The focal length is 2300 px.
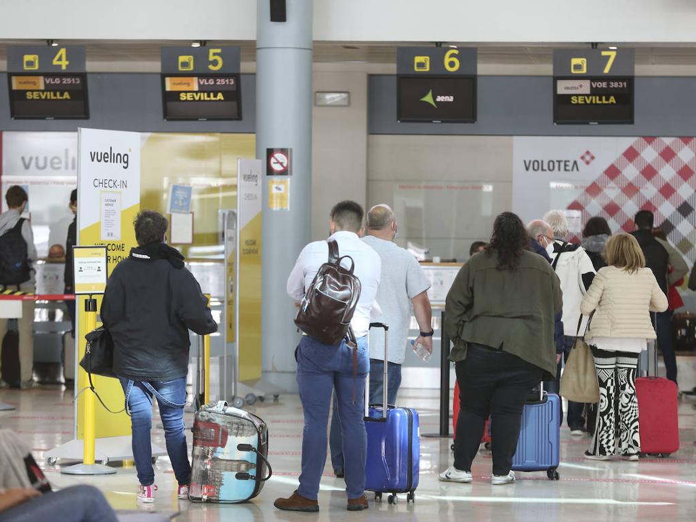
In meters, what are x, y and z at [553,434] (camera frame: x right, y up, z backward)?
(1.11, -0.94, -12.40)

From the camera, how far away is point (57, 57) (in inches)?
821

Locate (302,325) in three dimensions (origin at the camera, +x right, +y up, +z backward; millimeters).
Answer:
(-199, -281, -10080)

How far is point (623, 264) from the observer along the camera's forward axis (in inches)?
536

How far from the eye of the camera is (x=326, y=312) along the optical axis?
9.98 meters

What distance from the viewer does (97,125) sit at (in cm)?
2569

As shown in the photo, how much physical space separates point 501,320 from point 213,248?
13938 millimetres

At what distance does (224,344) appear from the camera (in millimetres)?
17804

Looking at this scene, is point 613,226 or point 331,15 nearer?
point 331,15

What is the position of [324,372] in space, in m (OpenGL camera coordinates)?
(-0.10, -0.50, -10.21)

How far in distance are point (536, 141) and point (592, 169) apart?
69 cm

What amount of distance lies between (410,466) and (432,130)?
1453cm

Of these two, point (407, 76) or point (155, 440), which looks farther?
point (407, 76)

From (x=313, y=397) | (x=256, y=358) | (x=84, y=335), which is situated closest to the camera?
(x=313, y=397)

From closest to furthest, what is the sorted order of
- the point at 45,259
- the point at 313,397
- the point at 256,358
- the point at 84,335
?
the point at 313,397 → the point at 84,335 → the point at 256,358 → the point at 45,259

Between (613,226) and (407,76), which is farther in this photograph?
(613,226)

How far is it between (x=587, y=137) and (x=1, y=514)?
19140 mm

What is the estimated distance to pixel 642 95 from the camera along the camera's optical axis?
81.9 ft

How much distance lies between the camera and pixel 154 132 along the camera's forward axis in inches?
998

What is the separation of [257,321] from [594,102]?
11.9 feet

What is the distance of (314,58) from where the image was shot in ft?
80.3

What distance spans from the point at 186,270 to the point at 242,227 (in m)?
7.31

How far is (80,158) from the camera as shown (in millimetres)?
12917
